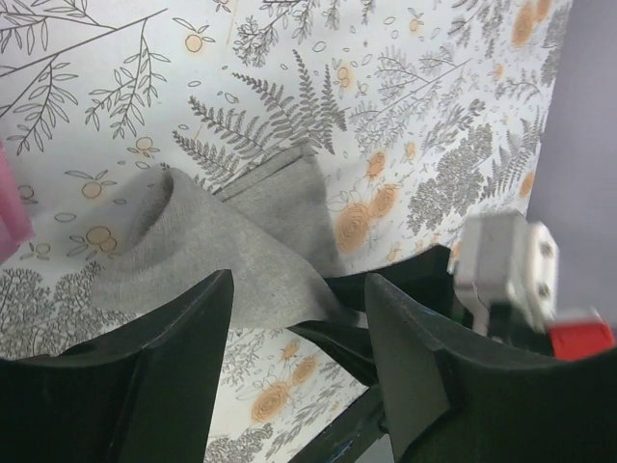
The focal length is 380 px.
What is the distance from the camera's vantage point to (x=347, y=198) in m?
0.302

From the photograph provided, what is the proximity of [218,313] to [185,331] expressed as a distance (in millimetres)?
34

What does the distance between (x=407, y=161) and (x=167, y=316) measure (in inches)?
11.26

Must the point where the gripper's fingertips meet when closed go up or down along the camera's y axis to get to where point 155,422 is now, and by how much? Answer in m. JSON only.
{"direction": "down", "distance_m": 0.019}

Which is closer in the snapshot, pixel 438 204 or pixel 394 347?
pixel 394 347

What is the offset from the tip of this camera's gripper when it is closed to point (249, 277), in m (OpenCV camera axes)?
(-0.029, 0.007, 0.075)

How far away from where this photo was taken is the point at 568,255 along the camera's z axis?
62.1cm

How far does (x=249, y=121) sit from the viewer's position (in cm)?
22.2

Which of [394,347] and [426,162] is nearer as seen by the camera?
[394,347]

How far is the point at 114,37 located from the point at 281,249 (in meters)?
0.143

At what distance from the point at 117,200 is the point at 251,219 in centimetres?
8.4

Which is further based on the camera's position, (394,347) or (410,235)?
(410,235)

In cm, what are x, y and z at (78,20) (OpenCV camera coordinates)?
(-9.2, -8.9, 15.5)

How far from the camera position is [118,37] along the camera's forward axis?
0.165 m

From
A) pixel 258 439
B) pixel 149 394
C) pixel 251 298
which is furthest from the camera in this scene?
pixel 258 439

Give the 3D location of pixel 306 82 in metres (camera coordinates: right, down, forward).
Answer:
(0.003, -0.096, 0.237)

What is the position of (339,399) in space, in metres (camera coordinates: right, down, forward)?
(0.043, 0.183, 0.419)

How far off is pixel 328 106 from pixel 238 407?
0.810 feet

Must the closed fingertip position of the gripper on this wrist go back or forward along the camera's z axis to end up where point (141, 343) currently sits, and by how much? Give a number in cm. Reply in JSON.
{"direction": "back", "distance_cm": 7.2}

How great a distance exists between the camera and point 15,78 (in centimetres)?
14.9

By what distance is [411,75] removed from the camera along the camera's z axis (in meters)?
0.298

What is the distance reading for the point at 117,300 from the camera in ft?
0.664

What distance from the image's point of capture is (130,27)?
6.59 inches

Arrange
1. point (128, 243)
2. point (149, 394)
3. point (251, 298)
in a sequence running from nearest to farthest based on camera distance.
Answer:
point (149, 394), point (128, 243), point (251, 298)

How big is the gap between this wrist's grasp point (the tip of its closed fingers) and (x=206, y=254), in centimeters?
8.2

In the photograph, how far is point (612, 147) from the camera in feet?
1.618

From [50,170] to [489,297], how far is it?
0.642 ft
